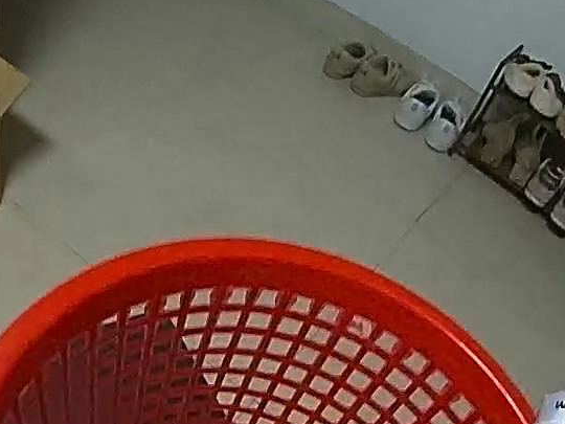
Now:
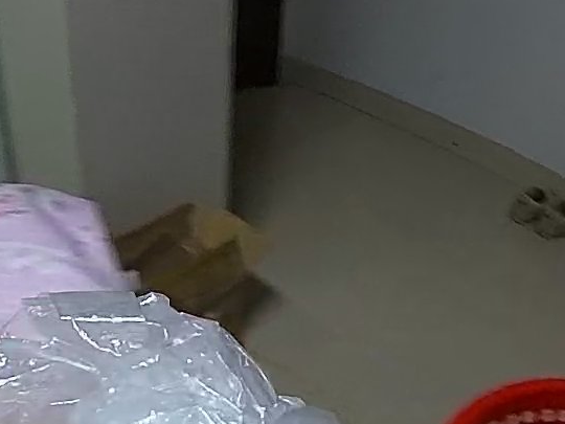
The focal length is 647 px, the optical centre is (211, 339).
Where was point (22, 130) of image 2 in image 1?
out of view
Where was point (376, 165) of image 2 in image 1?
[179, 11]
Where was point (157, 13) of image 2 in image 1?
out of view
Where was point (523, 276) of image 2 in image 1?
[330, 133]
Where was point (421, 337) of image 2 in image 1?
[205, 191]
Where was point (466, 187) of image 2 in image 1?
[277, 38]
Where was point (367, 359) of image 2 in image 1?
[142, 213]
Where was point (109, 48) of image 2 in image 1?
out of view
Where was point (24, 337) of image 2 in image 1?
moved
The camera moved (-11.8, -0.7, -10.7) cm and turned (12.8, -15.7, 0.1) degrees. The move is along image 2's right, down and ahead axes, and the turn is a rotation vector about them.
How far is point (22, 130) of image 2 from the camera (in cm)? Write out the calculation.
In image 1: out of view, so can't triangulate
Depth by eye ≈ 109.3 cm
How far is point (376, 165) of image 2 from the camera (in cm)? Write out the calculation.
In image 1: (179, 11)
Lens distortion: too large to triangulate
Depth by eye ≈ 187.3 cm
